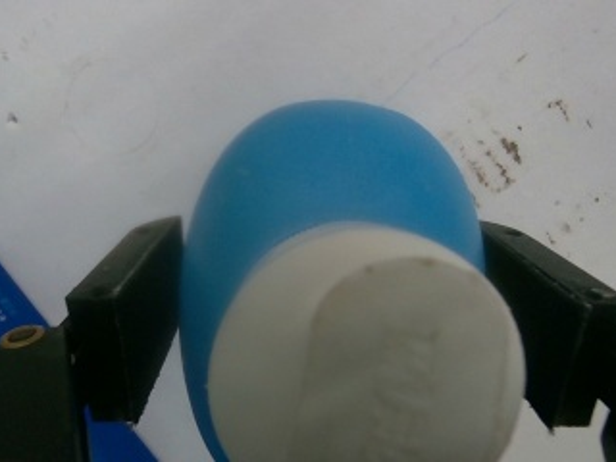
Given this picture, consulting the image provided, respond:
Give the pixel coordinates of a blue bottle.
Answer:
[326,222]

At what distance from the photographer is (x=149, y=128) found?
217 mm

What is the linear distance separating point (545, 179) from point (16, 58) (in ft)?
0.950

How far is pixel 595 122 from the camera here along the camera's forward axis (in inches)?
9.12

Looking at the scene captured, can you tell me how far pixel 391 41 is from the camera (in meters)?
0.220

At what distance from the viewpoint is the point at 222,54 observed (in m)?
0.215

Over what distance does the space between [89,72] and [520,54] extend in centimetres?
22.7

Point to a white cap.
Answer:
(374, 347)

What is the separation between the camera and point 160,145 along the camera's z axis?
0.716 feet

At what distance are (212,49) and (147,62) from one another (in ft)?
0.115

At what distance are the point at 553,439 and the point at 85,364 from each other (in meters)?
0.276

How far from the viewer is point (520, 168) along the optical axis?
0.232 m

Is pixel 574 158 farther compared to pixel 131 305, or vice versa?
pixel 574 158

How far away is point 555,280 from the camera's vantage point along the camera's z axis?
0.254 ft

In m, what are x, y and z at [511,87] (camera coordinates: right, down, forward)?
(0.107, -0.076, 0.227)

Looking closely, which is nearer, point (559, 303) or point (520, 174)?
point (559, 303)

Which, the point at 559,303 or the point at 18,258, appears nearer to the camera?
the point at 559,303

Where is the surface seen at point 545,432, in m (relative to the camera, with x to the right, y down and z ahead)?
(0.138, 0.117, 0.250)

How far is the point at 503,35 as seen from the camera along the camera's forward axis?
22.4cm
